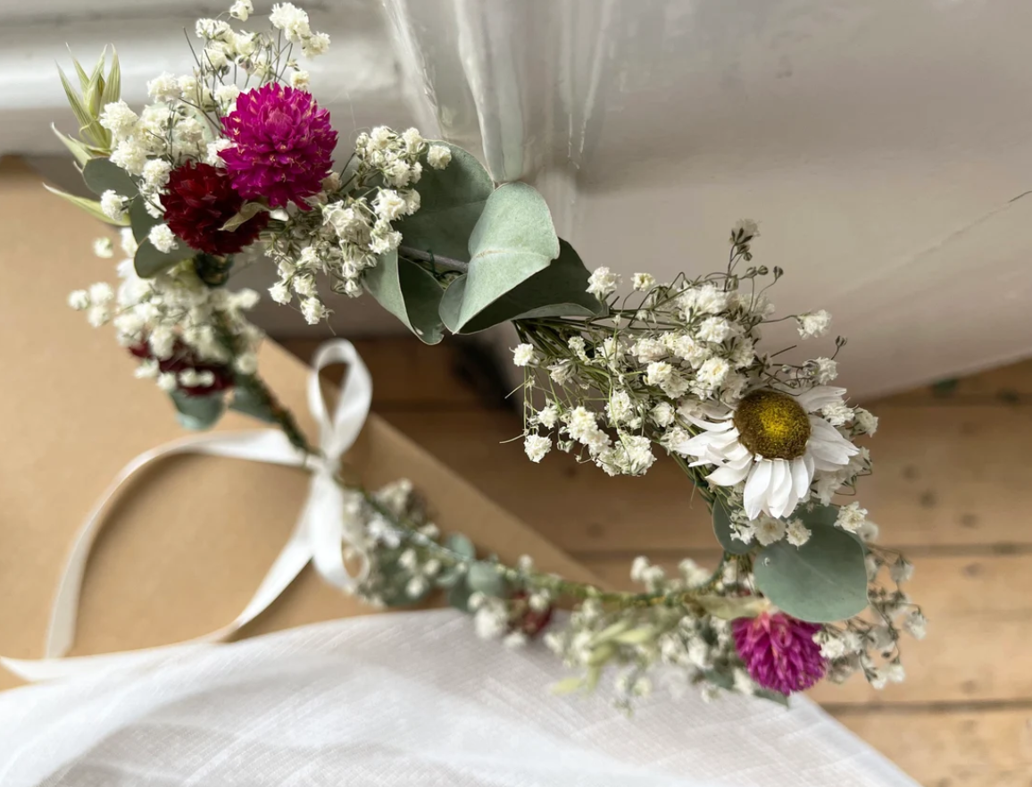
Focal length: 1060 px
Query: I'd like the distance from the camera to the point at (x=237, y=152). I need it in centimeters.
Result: About 26.9 centimeters.
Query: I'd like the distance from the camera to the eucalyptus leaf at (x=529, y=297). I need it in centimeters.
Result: About 28.8 centimeters.
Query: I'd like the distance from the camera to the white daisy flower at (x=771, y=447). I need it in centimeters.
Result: About 26.7 centimeters.
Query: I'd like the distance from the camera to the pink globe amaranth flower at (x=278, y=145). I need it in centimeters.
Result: About 26.4 centimeters.
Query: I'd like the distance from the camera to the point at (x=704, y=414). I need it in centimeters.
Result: About 28.2 centimeters.
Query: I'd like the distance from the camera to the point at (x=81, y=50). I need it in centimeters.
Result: About 35.5 centimeters.
